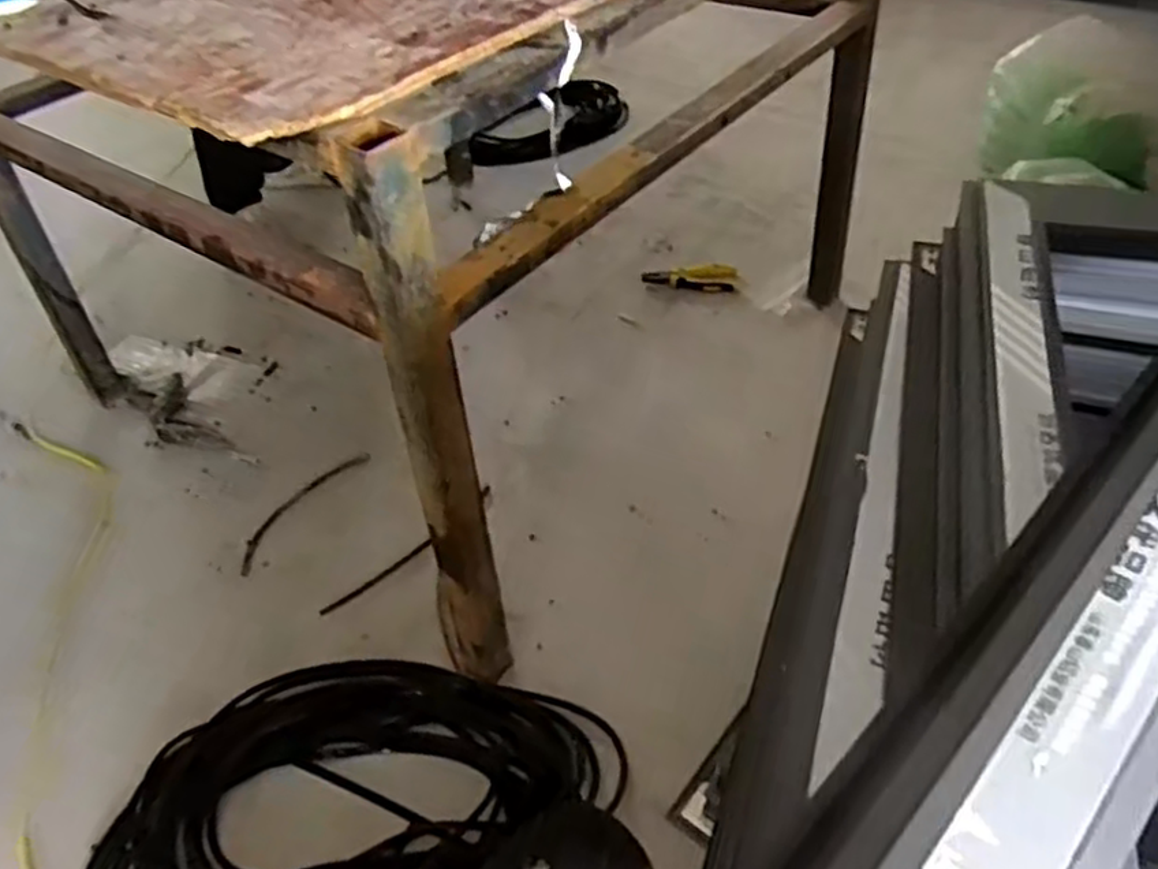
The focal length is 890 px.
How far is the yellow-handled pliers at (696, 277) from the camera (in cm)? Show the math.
Opposite edges: (640, 279), (740, 279)
Physical size across the view ≈ 19.5 cm
Apparent size = 740 − 640 = 100 px
Depth = focal length × physical size ÷ apparent size = 890 × 19.5 ÷ 100 = 173.6 cm
